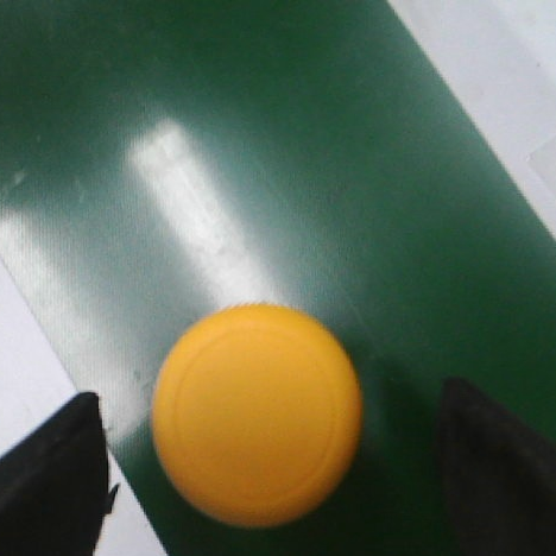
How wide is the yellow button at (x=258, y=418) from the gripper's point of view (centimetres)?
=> approximately 3.3 centimetres
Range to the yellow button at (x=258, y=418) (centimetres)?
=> approximately 9.2 centimetres
